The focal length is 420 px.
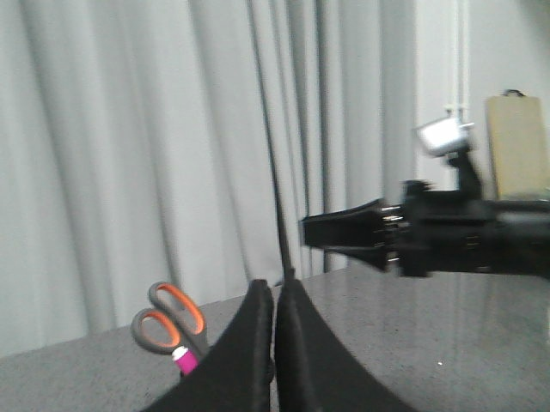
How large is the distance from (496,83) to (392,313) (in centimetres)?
80.9

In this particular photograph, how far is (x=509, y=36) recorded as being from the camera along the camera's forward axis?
1198 mm

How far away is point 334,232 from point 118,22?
0.501m

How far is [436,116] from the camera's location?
106.9 cm

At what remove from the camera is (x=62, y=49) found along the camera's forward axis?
1.957 feet

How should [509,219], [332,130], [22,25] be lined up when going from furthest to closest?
1. [332,130]
2. [22,25]
3. [509,219]

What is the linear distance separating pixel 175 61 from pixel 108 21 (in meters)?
0.108

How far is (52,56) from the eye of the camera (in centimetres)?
59.1

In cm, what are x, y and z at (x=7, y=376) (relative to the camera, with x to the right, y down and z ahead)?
(-34.6, 24.4, 54.5)

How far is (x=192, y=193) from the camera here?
2.363ft

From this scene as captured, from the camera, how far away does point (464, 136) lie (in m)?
0.296

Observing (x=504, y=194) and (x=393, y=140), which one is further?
(x=504, y=194)

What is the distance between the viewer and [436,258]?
0.291m

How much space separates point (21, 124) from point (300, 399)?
61.0 cm

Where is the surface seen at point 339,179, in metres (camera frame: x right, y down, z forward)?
(0.138, -0.016, 0.917)

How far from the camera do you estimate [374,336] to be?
638 millimetres

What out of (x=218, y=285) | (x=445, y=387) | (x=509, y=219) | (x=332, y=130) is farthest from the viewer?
(x=332, y=130)

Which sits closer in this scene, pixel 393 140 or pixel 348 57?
pixel 348 57

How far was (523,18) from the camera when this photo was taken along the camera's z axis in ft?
4.032

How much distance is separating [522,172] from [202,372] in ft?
4.496

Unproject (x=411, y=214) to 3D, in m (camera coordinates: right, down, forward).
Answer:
(0.097, 0.019, 0.304)

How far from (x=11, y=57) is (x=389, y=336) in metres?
0.651
